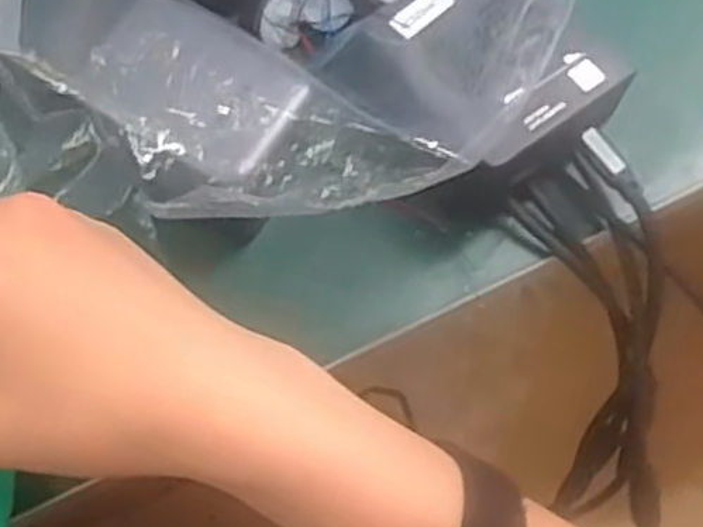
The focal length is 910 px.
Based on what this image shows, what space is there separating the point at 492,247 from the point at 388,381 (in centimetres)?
66.2

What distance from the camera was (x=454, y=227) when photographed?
36.5 centimetres

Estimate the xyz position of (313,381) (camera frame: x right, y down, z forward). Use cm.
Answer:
(-1.0, 3.1, 24.1)

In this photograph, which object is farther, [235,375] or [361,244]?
[361,244]

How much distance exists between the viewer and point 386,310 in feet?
1.206

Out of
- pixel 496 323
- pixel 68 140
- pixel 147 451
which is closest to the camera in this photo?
pixel 147 451

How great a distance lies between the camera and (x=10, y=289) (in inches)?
8.63

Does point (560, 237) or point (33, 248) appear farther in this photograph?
point (560, 237)

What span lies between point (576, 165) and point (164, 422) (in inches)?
8.78

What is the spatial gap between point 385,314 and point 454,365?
0.685 meters

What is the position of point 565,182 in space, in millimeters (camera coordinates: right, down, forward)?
(84, -32, 374)

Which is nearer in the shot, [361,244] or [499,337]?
[361,244]

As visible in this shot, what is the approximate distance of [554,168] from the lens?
0.374 meters

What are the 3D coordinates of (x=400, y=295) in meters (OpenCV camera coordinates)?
(0.019, 0.013, 0.368)

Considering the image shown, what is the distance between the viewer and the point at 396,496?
23.6 centimetres

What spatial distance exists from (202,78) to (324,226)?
75mm

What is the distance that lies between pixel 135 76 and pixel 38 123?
0.039 metres

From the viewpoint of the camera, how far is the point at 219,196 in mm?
295

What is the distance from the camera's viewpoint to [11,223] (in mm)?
229

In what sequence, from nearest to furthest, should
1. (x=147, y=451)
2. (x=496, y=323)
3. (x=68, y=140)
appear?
(x=147, y=451), (x=68, y=140), (x=496, y=323)

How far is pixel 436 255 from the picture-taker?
0.367m

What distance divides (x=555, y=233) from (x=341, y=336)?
9.3cm

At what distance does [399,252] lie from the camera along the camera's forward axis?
0.367 meters
